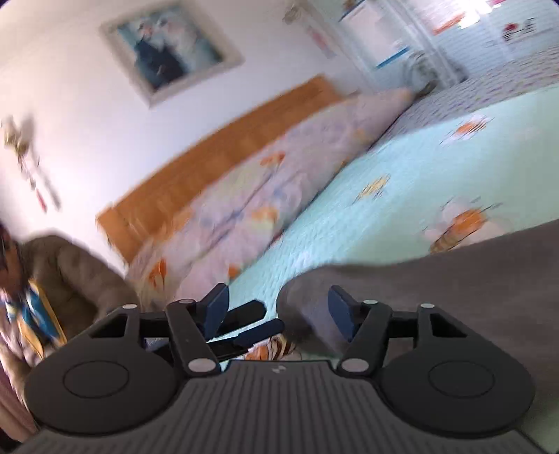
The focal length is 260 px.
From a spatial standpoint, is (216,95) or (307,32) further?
(307,32)

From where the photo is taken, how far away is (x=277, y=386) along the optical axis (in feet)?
0.174

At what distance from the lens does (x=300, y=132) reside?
1093 mm

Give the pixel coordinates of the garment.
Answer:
(454, 279)

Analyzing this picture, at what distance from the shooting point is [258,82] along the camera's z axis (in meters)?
1.637

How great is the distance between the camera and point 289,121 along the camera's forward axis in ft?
5.030

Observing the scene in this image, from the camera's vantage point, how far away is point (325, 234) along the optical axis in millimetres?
576

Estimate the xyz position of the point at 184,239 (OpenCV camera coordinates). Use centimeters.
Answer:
(-31.5, 3.7, 82.2)

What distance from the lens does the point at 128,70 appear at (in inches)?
47.92

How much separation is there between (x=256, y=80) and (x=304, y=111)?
1.429 ft

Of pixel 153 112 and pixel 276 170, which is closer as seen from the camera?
pixel 276 170

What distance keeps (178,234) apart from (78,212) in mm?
849

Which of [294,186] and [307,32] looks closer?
[294,186]

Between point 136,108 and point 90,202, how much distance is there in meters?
0.621

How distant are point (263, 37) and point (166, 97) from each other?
3.194 ft

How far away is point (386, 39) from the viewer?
5.729 feet

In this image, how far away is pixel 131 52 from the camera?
1212 mm

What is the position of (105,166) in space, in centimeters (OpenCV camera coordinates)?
(-99.4, -35.0, 120.8)
